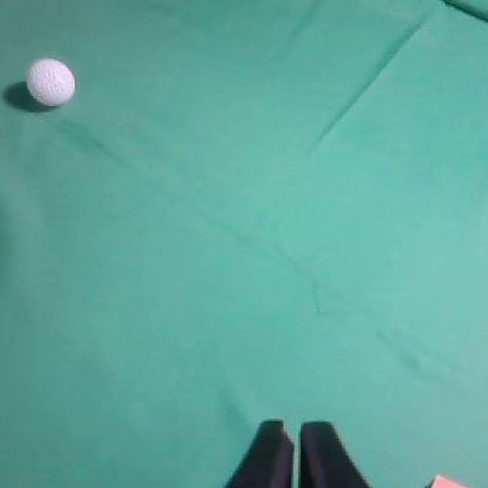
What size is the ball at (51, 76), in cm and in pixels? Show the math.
Physical size ≈ 4.3 cm
Edges: (51, 58), (51, 106)
Size in pixels = 106 − 58 = 48 px
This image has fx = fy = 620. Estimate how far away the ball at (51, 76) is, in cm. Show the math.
Distance from the camera = focal length × physical size / size in pixels = 620 × 4.3 / 48 = 55.5 cm
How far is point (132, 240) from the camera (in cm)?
51.6
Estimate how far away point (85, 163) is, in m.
0.561
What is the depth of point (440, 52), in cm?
62.7
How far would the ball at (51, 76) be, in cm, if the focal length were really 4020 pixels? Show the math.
Distance from the camera = focal length × physical size / size in pixels = 4020 × 4.3 / 48 = 360.1 cm
